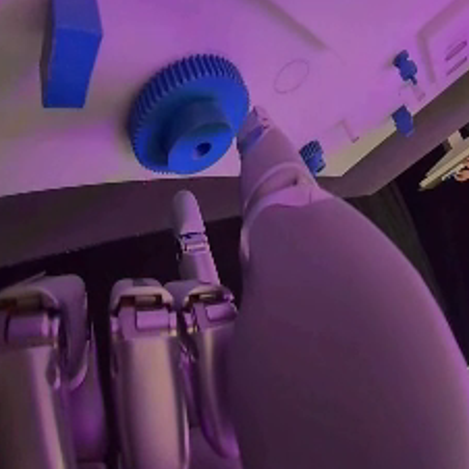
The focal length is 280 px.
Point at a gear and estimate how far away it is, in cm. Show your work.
Pixel: (194, 115)
Edges: (140, 163), (235, 68)
Span in pixels = √((235 − 140)² + (163 − 68)²) = 134 px
True span ≈ 5.4 cm
Distance from the camera = focal length × true span / span in pixels = 280 × 5.4 / 134 = 11.3 cm
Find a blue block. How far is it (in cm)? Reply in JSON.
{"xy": [69, 38], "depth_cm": 4.9}
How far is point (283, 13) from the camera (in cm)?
10.2
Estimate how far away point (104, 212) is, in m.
0.166
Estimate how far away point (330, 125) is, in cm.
22.4
